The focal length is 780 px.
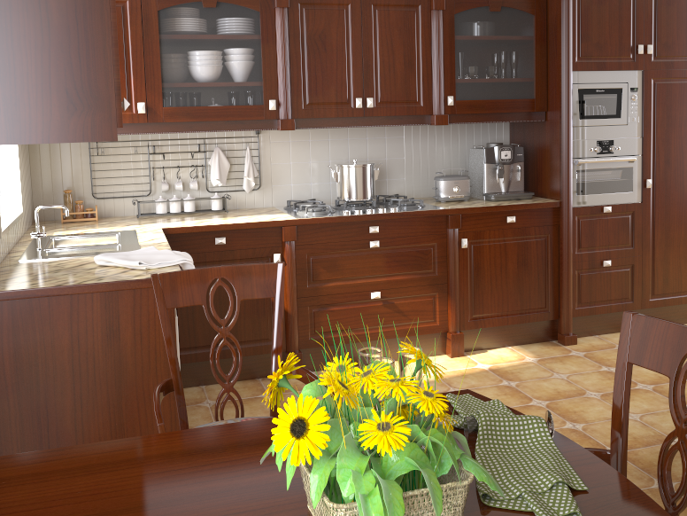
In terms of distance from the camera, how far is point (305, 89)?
3.98 metres

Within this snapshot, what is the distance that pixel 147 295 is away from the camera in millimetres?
2563

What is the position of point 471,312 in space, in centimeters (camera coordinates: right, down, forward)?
(70, 30, 432)

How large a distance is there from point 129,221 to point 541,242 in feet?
7.32

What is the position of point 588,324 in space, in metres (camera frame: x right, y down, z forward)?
(1.43, 0.39, 4.56)

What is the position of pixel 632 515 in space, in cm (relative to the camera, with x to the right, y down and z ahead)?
(40, 35, 109)

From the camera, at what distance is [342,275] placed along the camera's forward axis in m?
4.07

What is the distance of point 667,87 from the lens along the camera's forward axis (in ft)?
14.6

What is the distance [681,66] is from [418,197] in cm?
171

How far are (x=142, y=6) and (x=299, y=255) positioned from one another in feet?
4.69

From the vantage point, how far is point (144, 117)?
3.78m

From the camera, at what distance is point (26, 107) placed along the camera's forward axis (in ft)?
7.83

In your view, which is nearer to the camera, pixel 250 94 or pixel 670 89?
pixel 250 94

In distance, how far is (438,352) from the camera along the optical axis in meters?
4.32

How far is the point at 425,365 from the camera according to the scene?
1.11 m

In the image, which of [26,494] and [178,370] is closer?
[26,494]

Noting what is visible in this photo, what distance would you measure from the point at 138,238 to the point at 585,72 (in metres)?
2.58

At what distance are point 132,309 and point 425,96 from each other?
7.26 ft

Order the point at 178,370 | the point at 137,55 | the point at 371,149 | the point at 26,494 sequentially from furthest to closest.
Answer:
the point at 371,149, the point at 137,55, the point at 178,370, the point at 26,494

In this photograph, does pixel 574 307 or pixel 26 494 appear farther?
pixel 574 307

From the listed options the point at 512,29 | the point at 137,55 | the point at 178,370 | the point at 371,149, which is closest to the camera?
the point at 178,370

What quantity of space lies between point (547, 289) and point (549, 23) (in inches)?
58.9

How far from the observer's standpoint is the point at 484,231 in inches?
168
